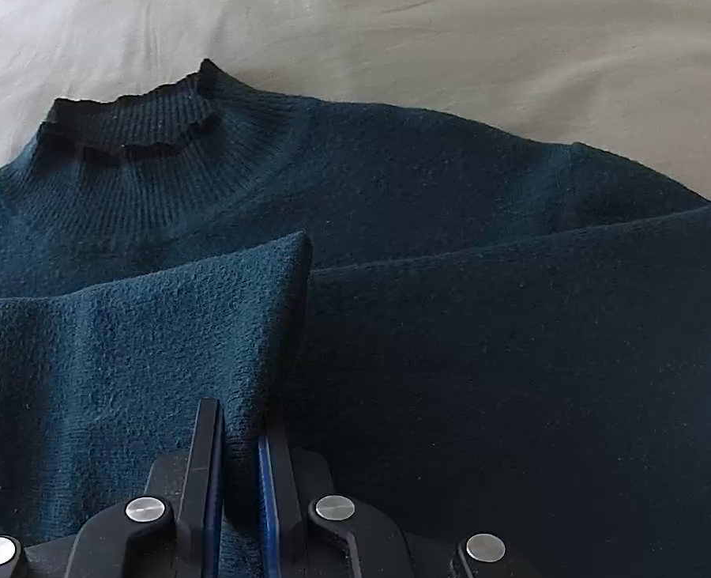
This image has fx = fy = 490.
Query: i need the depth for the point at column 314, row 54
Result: The point at column 314, row 54 sits about 9.0 inches away.
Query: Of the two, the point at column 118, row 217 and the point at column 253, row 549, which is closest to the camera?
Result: Looks like the point at column 253, row 549.
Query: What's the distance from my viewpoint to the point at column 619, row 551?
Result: 4.9 inches or so.
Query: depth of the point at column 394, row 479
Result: About 5.3 inches from the camera.
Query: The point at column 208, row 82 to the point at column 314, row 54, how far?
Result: ~2.2 inches
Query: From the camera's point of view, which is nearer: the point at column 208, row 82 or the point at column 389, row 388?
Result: It's the point at column 389, row 388.
